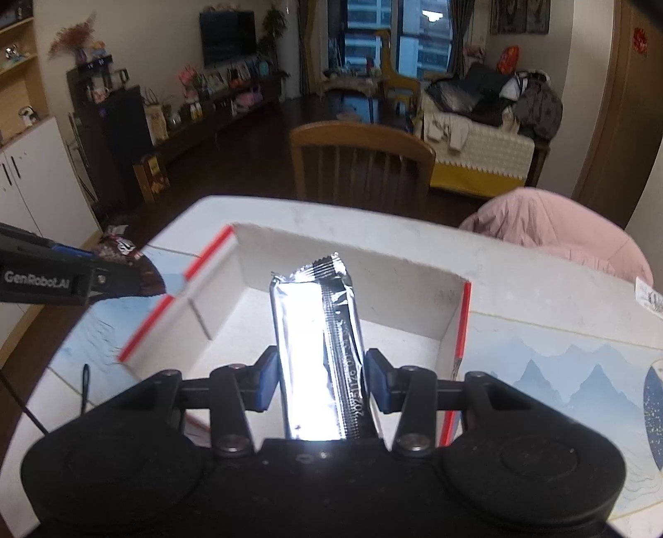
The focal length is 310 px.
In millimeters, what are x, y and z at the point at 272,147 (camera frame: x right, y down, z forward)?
(-486, -1289, 2722)

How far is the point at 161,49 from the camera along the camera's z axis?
200.3 centimetres

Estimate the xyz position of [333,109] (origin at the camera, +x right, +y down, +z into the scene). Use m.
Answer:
(0.126, -2.212, 3.505)

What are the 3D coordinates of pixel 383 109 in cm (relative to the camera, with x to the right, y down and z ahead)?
(81.0, -235.2, 368.0)

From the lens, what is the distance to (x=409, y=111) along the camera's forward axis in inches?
143.41

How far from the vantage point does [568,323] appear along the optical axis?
0.371 meters

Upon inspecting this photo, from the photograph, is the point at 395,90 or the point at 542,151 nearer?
the point at 542,151

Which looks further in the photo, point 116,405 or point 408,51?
point 408,51

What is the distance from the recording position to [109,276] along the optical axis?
14.4 cm

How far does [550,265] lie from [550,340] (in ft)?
0.599

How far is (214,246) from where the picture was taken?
1.126 feet

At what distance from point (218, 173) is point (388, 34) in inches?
136.40

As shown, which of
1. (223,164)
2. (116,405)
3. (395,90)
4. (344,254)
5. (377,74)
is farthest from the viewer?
(395,90)

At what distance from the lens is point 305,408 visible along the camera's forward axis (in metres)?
0.129

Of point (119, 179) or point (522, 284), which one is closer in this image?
point (522, 284)

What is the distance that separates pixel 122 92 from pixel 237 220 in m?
2.078

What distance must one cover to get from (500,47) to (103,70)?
12.961 feet

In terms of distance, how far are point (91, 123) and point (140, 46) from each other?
101.2cm

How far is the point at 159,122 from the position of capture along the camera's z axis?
6.856ft

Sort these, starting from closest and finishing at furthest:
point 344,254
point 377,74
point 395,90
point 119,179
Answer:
point 344,254 → point 119,179 → point 377,74 → point 395,90

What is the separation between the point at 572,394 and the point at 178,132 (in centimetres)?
300.4

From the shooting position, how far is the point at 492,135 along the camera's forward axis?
147.5 cm

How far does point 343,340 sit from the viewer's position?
149 mm
